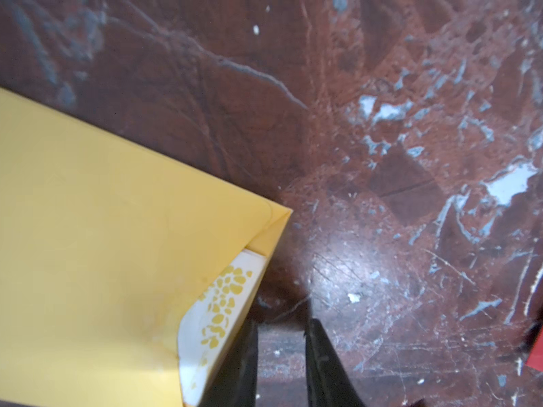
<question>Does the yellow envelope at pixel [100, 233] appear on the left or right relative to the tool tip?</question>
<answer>left</answer>
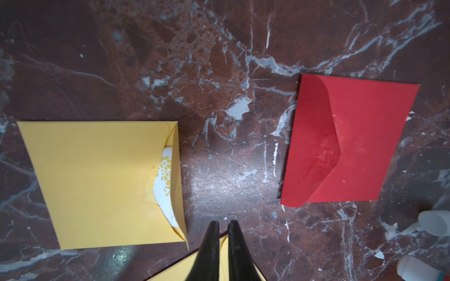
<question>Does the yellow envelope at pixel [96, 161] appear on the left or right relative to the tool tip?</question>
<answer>left</answer>
